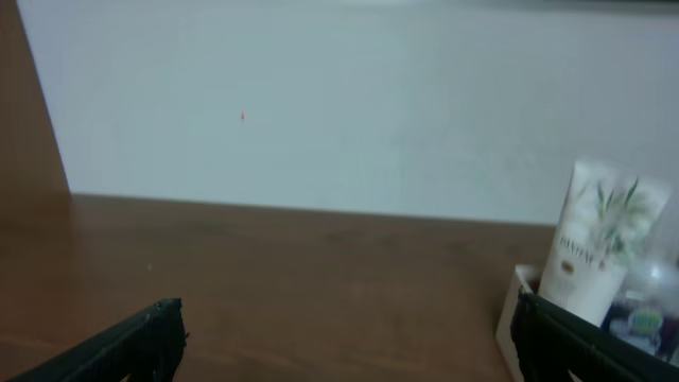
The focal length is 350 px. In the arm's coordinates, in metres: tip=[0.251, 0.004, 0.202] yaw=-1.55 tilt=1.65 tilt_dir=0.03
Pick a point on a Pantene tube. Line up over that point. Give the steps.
Pantene tube: pixel (613, 205)
Spot straight below the gripper: below the picture
Offset right in the picture ≈ 0.202 m
Offset up in the picture ≈ 0.154 m
Picture right, in the arm's axes = (cos(yaw), sin(yaw)) = (cos(-1.55), sin(-1.55)) = (0.021, -1.000)
Picture up, in the arm's axes = (-sin(yaw), cos(yaw)) = (1.000, 0.021)
Move = offset right * picture right + offset up * picture up = 0.202 * (0.021, -1.000) + 0.154 * (1.000, 0.021) = (0.158, -0.199) m
New position = tip + move = (0.251, 0.004) + (0.158, -0.199) = (0.409, -0.195) m
Length of the move = sqrt(0.158^2 + (-0.199)^2) = 0.254 m
Lined up before moving (within 0.02 m)? 0.254 >= 0.02, so no
